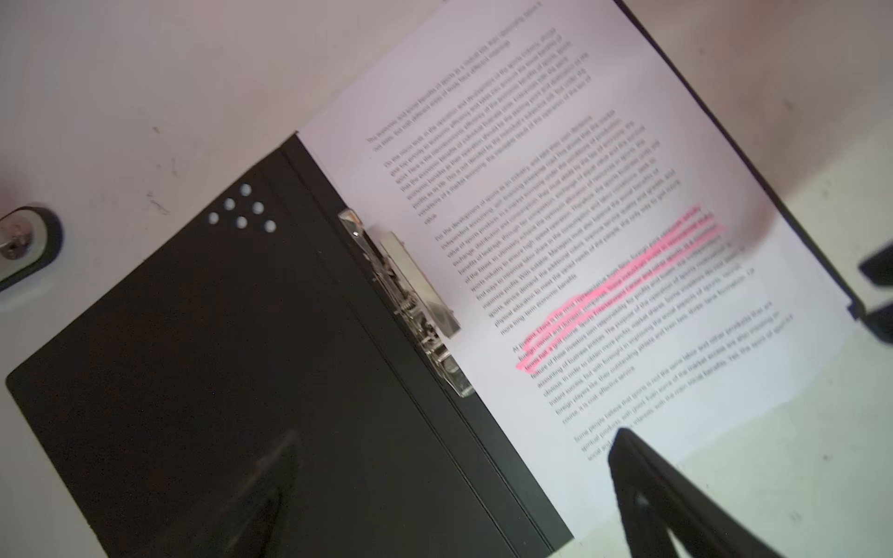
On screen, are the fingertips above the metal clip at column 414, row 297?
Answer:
No.
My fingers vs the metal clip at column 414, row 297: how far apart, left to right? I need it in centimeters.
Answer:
2.0 cm left, approximately.
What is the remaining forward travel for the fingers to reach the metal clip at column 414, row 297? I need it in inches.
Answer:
Still 4.6 in.
